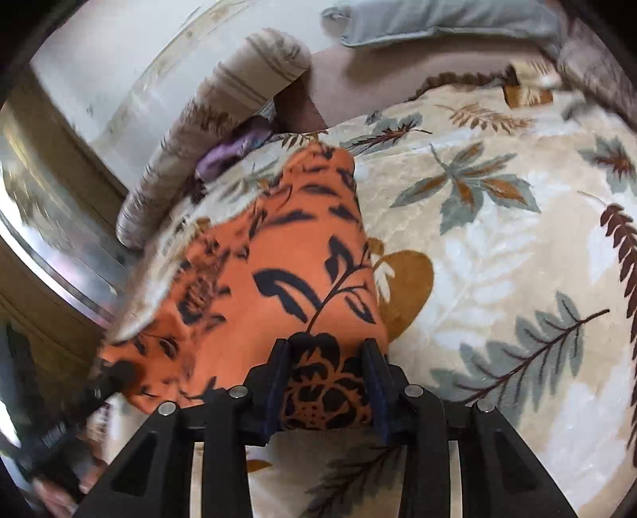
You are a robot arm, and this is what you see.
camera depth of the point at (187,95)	0.608 meters
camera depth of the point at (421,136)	0.286 meters
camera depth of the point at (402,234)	0.205 meters
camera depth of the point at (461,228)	0.178 meters
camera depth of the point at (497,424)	0.052 meters
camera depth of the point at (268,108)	0.511 meters
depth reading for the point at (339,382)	0.107 meters
